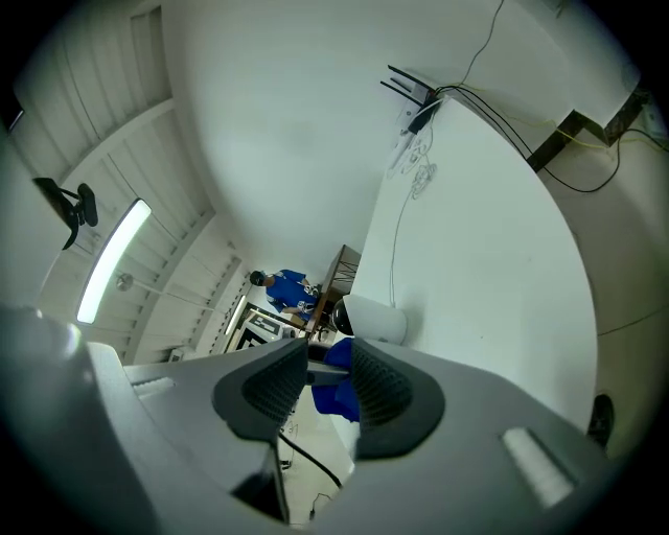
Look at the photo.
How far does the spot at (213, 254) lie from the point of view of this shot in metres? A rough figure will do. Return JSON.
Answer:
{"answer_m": 2.8}
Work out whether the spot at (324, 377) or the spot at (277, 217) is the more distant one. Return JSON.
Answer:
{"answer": "spot at (277, 217)"}
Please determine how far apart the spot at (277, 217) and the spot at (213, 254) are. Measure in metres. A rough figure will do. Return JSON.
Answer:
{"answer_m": 2.1}
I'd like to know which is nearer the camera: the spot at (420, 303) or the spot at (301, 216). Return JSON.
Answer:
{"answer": "spot at (420, 303)"}
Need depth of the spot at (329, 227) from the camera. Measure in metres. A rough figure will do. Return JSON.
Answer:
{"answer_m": 1.6}
